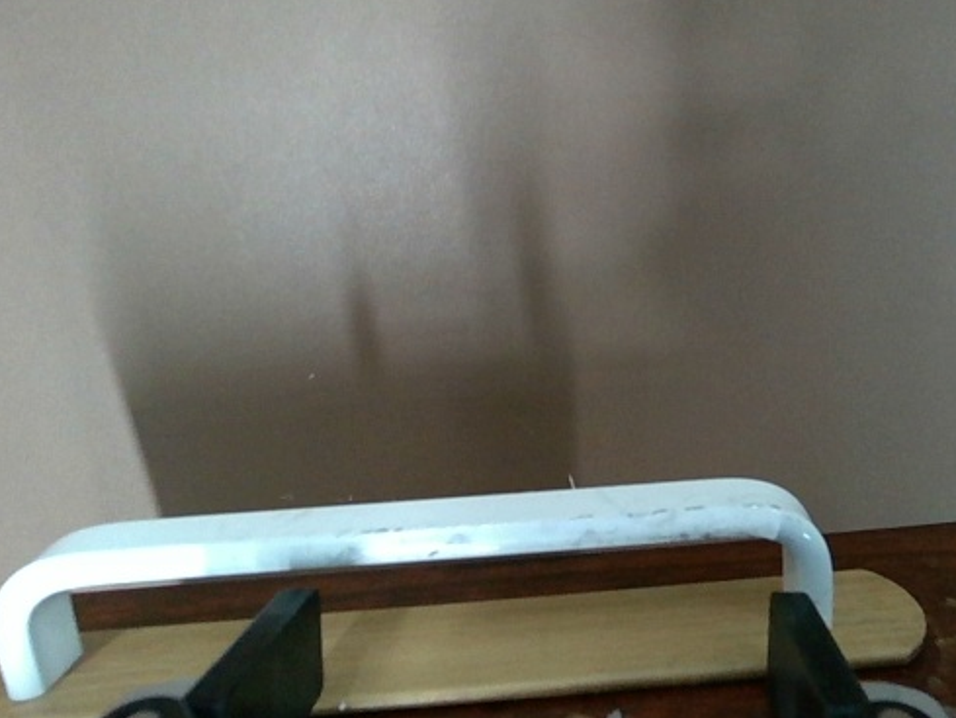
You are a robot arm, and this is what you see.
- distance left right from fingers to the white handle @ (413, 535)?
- Measured left/right from the fingertips, the white handle @ (413, 535) sits 2.4 cm left.
